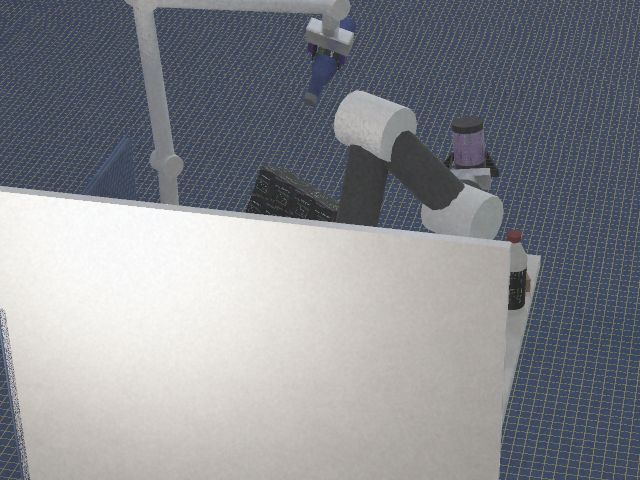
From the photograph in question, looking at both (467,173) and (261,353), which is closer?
(261,353)

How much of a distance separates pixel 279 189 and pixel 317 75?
0.437 meters

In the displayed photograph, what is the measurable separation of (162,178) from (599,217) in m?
2.267

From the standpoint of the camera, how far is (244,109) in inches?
241.45

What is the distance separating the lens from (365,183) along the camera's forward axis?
3023 millimetres

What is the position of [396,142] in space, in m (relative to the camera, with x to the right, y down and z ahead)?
(0.145, -0.185, 2.991)

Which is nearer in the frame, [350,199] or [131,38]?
[350,199]

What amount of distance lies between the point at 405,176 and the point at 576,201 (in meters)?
2.575

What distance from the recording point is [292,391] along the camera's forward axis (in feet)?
9.688

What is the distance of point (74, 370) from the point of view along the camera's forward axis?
3056mm

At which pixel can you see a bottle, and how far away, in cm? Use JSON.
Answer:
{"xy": [468, 142], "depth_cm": 327.6}

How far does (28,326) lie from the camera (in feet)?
9.932

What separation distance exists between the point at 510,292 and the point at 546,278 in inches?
72.02

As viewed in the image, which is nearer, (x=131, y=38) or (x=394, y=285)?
(x=394, y=285)

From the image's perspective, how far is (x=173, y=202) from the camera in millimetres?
3563

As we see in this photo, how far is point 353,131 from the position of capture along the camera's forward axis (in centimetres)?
299.7

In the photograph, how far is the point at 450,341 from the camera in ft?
9.210

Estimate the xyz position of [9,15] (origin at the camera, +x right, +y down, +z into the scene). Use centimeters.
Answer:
(-137.0, -99.1, 696.5)
